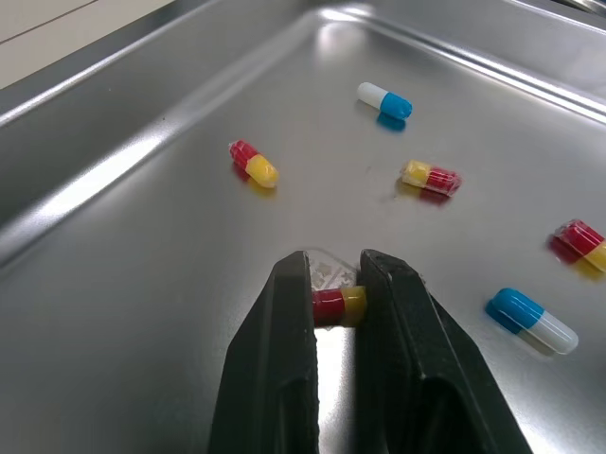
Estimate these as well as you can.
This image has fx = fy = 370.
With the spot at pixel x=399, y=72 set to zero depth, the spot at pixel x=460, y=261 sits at -5.0 centimetres.
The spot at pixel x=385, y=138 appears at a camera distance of 13.2 centimetres.
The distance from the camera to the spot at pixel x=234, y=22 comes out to 13.6 centimetres.
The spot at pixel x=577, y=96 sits 15.0 centimetres from the camera.
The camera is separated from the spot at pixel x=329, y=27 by 16.9 centimetres.
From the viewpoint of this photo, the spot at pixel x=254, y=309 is 7.6 centimetres away.
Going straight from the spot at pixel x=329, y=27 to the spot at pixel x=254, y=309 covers 14.4 centimetres.
